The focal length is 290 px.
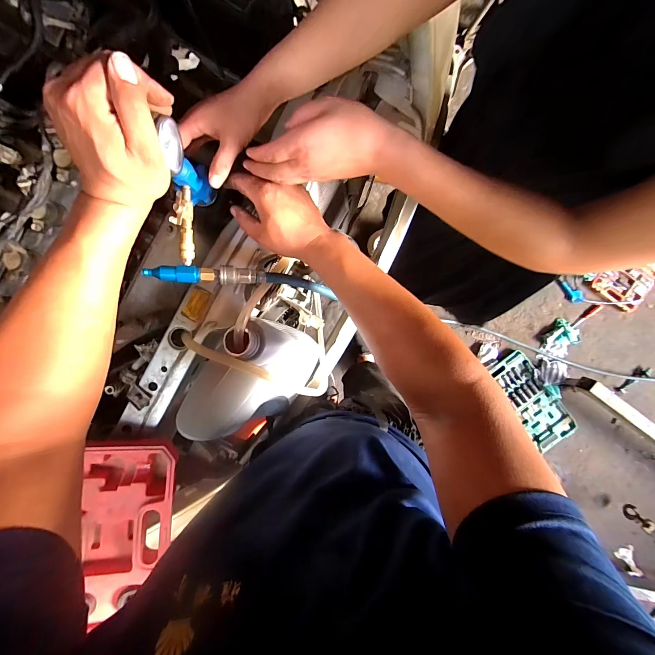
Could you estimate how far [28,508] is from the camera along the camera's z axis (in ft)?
0.711

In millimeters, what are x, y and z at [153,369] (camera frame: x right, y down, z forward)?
(-278, 67, 470)

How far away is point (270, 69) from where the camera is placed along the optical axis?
328mm

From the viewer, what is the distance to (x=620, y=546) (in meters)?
1.520

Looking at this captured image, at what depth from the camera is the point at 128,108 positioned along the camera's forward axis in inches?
9.24

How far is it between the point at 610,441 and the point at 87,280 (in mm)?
2123

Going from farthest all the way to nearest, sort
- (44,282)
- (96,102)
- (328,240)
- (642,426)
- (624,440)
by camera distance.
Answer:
(624,440) > (642,426) > (328,240) > (44,282) > (96,102)

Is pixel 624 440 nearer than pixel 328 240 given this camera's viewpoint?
No

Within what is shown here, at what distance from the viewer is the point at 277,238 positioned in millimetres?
375

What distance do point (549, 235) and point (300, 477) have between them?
0.362 meters

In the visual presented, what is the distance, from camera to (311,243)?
367mm

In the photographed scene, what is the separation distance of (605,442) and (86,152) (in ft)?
7.013

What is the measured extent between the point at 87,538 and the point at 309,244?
1.859 ft

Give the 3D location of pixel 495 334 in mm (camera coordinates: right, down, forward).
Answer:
(852, 35, 1491)

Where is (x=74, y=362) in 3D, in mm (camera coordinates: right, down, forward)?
(-234, 33, 273)

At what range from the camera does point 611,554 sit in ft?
5.145

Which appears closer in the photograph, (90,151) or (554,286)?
(90,151)

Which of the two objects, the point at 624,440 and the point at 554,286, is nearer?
the point at 554,286

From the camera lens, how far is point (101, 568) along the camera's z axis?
0.457m

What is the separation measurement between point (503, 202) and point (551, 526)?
27.4 cm

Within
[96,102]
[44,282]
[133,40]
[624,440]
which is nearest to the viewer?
[96,102]

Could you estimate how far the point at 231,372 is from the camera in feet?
1.372

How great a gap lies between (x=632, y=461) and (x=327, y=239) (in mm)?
2097
